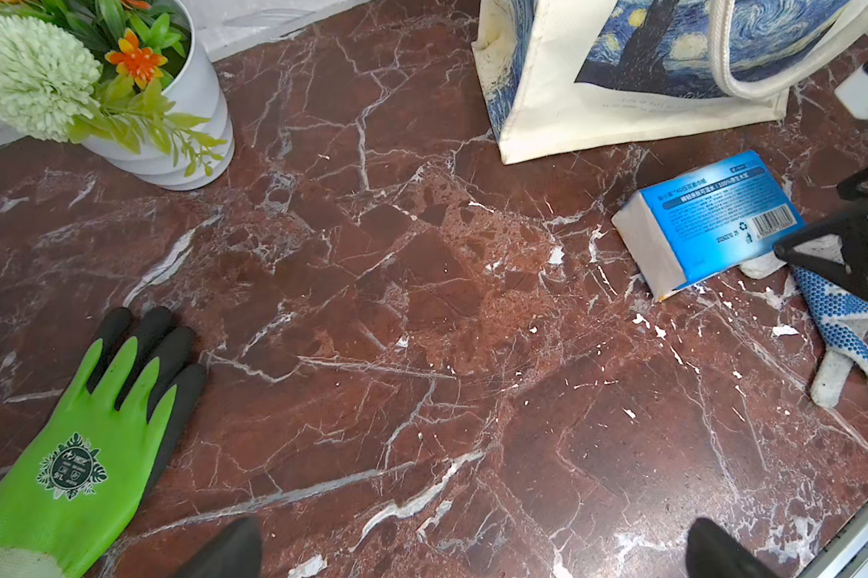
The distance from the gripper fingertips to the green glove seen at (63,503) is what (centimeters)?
38

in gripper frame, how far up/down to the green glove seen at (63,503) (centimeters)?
17 down

